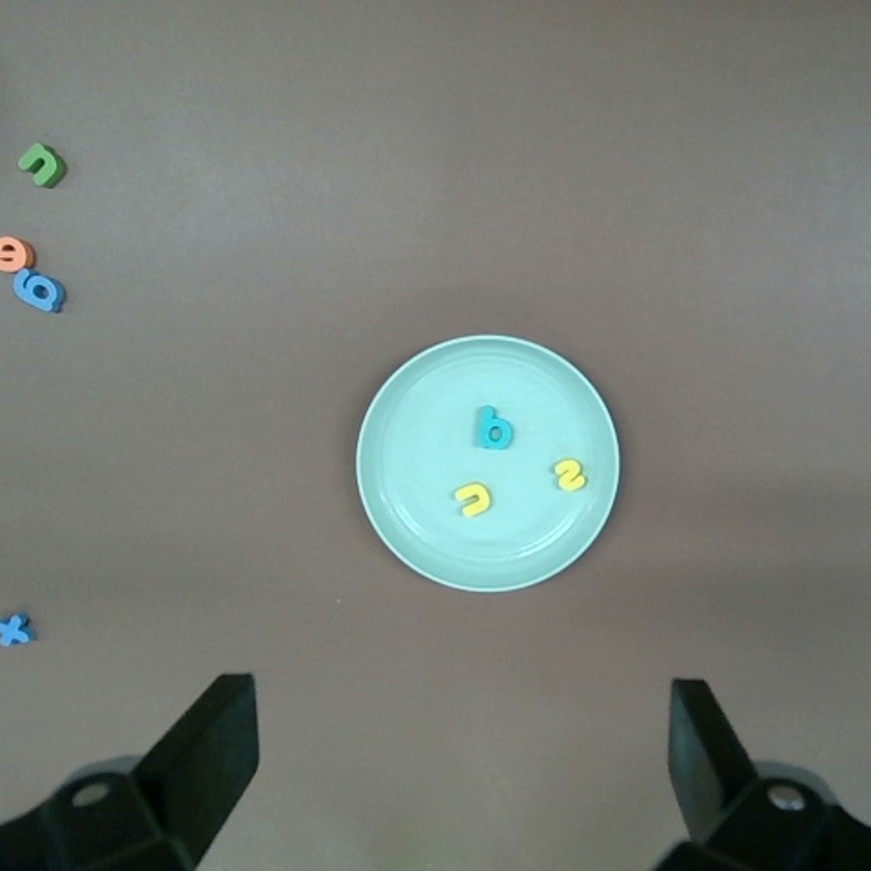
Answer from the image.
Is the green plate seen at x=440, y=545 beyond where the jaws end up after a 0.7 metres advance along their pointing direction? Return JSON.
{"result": false}
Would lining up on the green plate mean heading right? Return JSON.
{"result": false}
